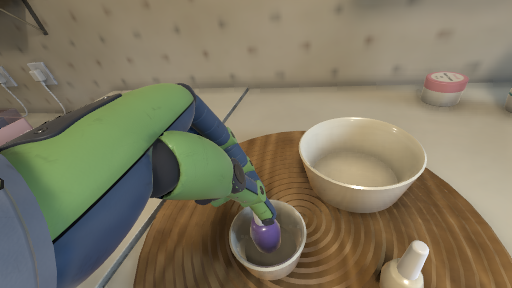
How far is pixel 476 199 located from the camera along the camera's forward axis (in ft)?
0.820

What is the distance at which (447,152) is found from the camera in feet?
1.031

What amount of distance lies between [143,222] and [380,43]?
552 mm

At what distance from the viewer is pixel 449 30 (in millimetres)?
423

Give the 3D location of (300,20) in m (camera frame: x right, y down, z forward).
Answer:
(0.098, -0.273, 0.483)

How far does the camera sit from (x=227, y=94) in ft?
1.950

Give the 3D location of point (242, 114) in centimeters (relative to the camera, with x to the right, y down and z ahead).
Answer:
(-3.1, -6.7, 49.9)

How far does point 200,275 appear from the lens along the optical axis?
0.732ft

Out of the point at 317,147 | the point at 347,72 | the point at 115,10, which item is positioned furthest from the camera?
the point at 115,10

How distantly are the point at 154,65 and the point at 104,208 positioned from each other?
713 mm

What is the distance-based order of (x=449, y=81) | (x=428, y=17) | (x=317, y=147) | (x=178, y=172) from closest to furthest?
(x=178, y=172) < (x=317, y=147) < (x=449, y=81) < (x=428, y=17)

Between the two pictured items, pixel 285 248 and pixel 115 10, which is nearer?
pixel 285 248

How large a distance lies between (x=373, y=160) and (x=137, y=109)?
315mm

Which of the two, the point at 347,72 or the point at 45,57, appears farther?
the point at 45,57

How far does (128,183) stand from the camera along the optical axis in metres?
0.061

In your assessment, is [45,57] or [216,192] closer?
[216,192]

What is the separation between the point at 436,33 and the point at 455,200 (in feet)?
1.184

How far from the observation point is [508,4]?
381 mm

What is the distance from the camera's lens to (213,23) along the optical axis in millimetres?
539

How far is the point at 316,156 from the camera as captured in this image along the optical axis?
1.058 ft

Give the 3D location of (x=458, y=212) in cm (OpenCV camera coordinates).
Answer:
(22.0, 7.4, 23.7)

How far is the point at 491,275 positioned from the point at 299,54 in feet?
1.581

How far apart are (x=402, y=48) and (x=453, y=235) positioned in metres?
0.397
